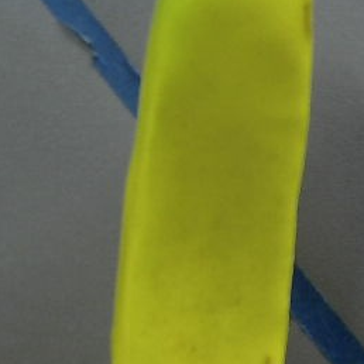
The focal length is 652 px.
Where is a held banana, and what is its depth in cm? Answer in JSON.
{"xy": [215, 233], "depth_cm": 12.5}
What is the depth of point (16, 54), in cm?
21.4
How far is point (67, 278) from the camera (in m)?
0.205
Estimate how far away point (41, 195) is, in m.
0.209
